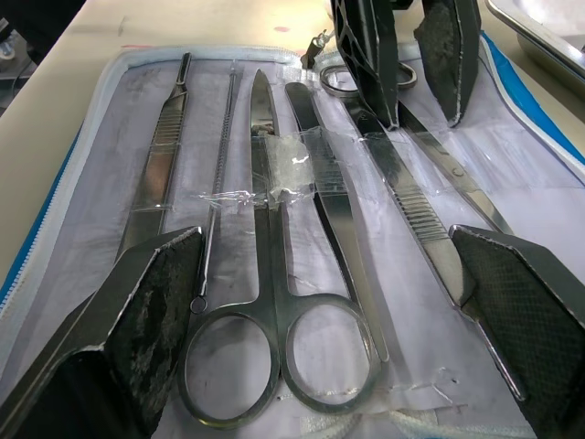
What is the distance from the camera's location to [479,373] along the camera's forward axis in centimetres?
8.1

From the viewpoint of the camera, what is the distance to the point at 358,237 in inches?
4.09

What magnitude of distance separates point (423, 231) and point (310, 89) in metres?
0.085

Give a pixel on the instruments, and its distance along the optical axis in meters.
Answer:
[275, 265], 0.098 meters

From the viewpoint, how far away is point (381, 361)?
0.083 m

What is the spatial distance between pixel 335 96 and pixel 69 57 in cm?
13.3

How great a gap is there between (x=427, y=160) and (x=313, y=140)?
0.134ft

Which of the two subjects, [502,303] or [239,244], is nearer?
[502,303]

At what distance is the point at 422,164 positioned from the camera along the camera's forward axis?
124 millimetres

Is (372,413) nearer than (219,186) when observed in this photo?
Yes

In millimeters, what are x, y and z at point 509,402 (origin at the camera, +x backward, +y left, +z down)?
(-76, -47, 41)

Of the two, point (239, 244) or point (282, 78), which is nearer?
point (239, 244)

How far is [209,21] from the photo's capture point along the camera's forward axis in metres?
0.207

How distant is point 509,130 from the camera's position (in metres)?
0.136

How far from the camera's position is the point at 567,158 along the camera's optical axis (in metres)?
0.123

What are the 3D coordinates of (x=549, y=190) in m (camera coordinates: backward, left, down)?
(-0.115, -0.085, -0.008)

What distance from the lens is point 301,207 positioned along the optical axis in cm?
11.1

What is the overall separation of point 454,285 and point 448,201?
0.107 ft
